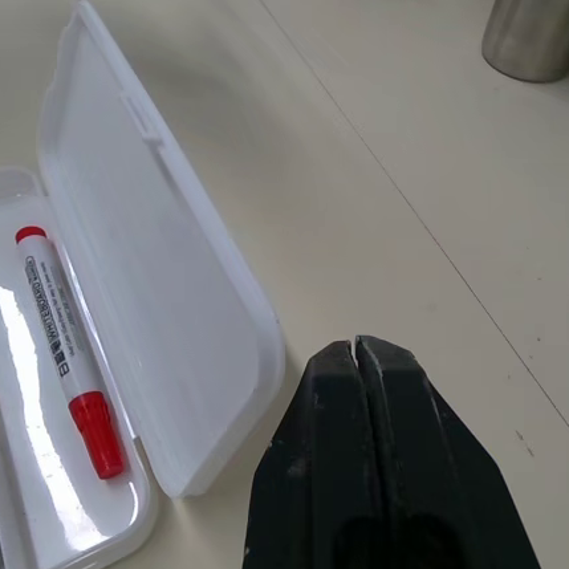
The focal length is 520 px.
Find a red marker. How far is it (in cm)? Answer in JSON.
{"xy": [68, 345], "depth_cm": 24.0}
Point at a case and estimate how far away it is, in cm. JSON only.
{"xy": [135, 269], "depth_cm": 21.7}
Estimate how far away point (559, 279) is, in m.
0.323
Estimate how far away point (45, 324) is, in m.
0.243
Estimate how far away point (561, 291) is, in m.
0.318
